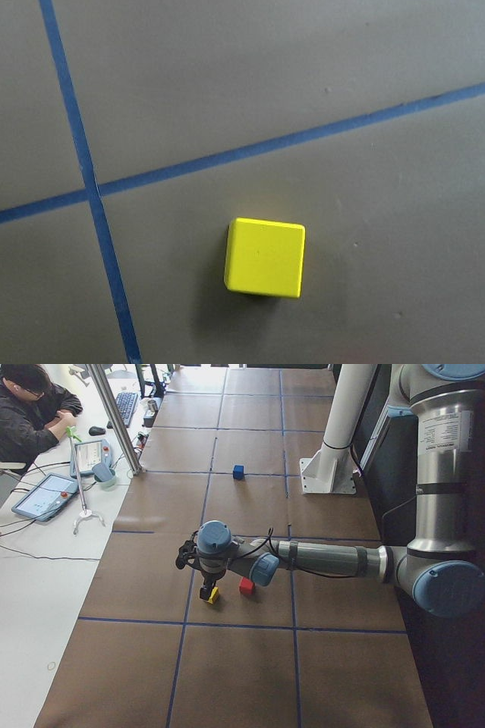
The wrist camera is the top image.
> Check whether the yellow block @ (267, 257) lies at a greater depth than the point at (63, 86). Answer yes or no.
No
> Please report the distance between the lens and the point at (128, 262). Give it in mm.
About 325 mm
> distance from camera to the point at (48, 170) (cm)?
About 32.6 cm
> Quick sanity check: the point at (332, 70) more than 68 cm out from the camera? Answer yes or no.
No
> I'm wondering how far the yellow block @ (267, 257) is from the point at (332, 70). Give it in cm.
About 17.4 cm
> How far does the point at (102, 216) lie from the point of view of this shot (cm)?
About 32.7 cm
